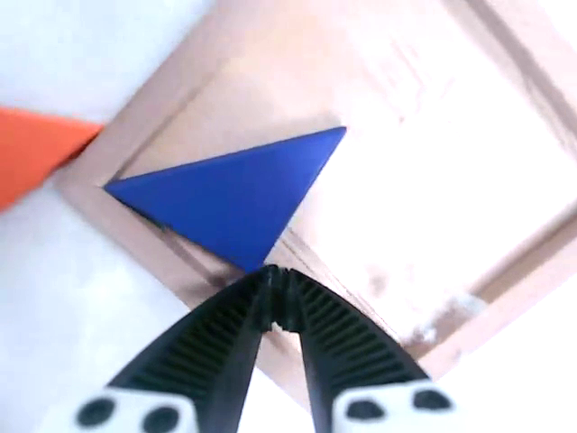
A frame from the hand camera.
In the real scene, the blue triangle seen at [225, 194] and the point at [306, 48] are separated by 4.6 centimeters, point to point.
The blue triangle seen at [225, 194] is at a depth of 11.8 centimeters.
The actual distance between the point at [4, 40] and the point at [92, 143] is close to 3.2 centimeters.
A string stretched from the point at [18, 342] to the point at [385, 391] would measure 11.9 centimeters.
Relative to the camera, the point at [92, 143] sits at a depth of 10.9 centimeters.
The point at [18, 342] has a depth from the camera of 13.1 centimeters.
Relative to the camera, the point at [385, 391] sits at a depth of 7.7 centimeters.
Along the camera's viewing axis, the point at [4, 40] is 10.2 centimeters out.
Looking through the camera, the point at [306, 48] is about 10.8 centimeters away.
